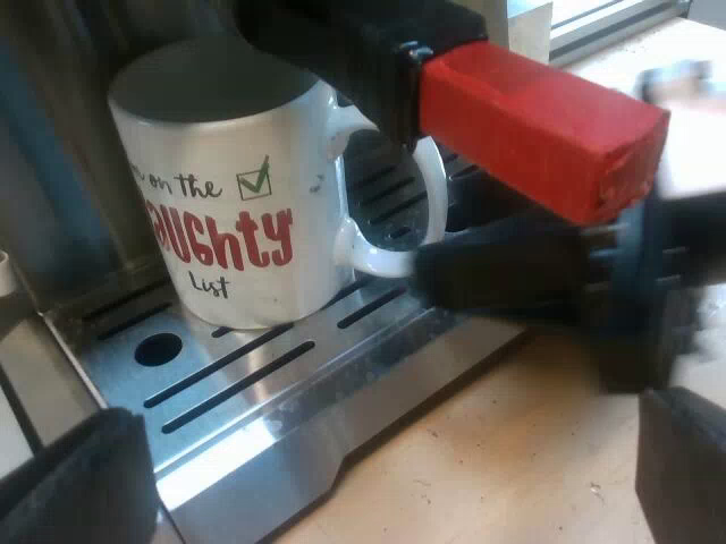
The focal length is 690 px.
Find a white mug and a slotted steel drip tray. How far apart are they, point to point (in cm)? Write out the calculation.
White mug: pixel (235, 136), depth ≈ 22.3 cm
Slotted steel drip tray: pixel (255, 414), depth ≈ 25.0 cm
Difference in the image plane ≈ 9.5 cm
Depth difference = 25.0 - 22.3 = 2.7 cm
Straight-line distance = √(difference in the image plane² + depth difference²) = √(9.5² + 2.7²) = 9.9 cm
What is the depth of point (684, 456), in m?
0.101
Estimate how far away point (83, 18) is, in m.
0.252
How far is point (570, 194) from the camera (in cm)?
11.9
